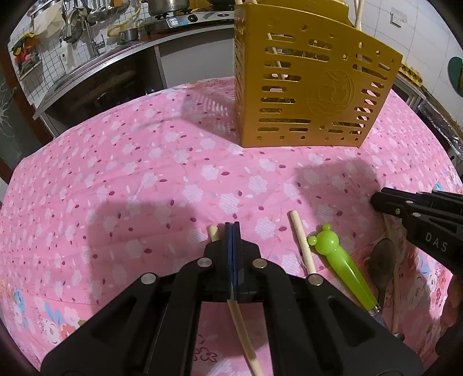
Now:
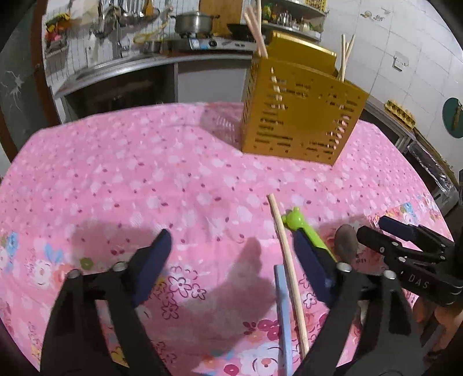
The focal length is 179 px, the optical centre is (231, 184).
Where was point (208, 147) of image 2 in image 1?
[195, 149]
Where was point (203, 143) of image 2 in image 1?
[188, 144]
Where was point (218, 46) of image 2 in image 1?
[199, 20]
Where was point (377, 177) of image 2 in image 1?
[408, 155]
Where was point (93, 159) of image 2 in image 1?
[65, 191]
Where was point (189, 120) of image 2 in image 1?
[168, 112]
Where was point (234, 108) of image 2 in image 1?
[224, 84]
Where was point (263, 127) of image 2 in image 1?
[267, 110]
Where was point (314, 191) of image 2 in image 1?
[345, 192]
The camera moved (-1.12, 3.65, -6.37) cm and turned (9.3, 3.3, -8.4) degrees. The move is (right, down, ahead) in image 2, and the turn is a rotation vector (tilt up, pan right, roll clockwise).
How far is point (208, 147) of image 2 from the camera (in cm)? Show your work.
In image 1: (195, 149)
Lens distortion: small
Corrected for the turn = (195, 149) rotated by (-9.3, -3.3, 8.4) degrees = (188, 173)
Shift in y = 173 − 147 = 26 px
Pixels from centre = 173 − 184 = -11 px
Depth = (focal length × move down − pixels from centre × move ahead) ÷ shift = (179 × 3.65 − (-11) × (-6.37)) ÷ 26 = (653.35 − 70.07) ÷ 26 = 583.28 ÷ 26 = 22.4 cm
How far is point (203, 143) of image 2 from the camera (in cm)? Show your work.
In image 1: (188, 144)
Lens distortion: small
Corrected for the turn = (188, 144) rotated by (-9.3, -3.3, 8.4) degrees = (182, 167)
Shift in y = 167 − 143 = 24 px
Pixels from centre = 167 − 184 = -17 px
Depth = (focal length × move down − pixels from centre × move ahead) ÷ shift = (179 × 3.65 − (-17) × (-6.37)) ÷ 24 = (653.35 − 108.29) ÷ 24 = 545.06 ÷ 24 = 22.7 cm
